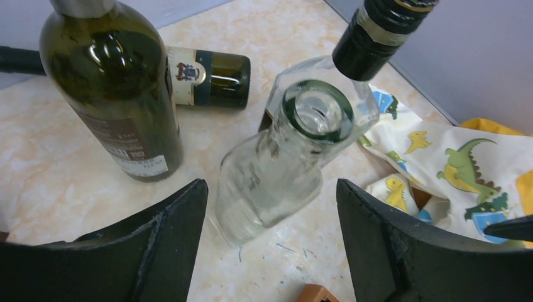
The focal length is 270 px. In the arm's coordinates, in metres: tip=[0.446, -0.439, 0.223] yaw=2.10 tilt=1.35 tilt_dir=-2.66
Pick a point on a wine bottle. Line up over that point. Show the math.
Wine bottle: pixel (210, 73)
Where the gripper would land: (240, 242)
Error right in the picture ≈ -0.052 m
Error up in the picture ≈ 0.184 m
Picture right, in the arm's axes = (cos(yaw), sin(yaw)) = (cos(2.10), sin(2.10)) = (-0.505, 0.863)
Picture up, in the arm's axes = (-sin(yaw), cos(yaw)) = (-0.863, -0.505)
Move = error right × picture right + error up × picture up = -0.052 × (-0.505, 0.863) + 0.184 × (-0.863, -0.505) = (-0.133, -0.138) m
New position = tip + move = (0.446, -0.439) + (-0.133, -0.138) = (0.313, -0.577) m
Distance to move = √((-0.133)² + (-0.138)²) = 0.192 m
Lined up before moving (within 0.02 m)? 0.192 ≥ 0.02, so no
